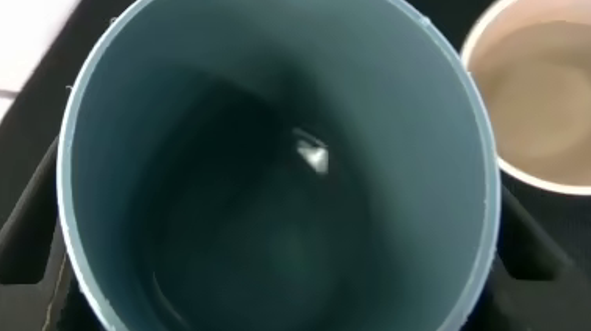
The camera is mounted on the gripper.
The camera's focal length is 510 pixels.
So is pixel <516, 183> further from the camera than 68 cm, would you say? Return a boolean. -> False
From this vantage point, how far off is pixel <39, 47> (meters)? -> Around 0.372 m.
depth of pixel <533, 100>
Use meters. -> Around 0.273 m.
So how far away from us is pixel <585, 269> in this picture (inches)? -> Around 11.0 in.
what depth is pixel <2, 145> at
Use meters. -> Around 0.391 m.
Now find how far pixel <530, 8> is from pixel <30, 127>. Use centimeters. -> Around 35.0 cm.
